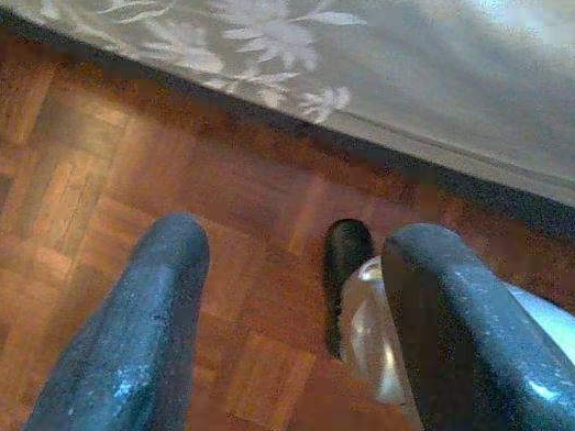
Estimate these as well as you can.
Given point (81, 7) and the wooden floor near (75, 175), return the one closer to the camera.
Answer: Point (81, 7) is nearer the lens.
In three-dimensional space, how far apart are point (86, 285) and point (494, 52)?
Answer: Roughly 23.8 inches in a straight line.
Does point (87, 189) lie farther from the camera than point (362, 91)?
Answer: yep
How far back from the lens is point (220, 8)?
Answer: About 11.9 inches from the camera.
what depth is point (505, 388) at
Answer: 2.4 inches from the camera.
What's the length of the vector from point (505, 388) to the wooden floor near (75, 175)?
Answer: Estimated: 26.9 inches.
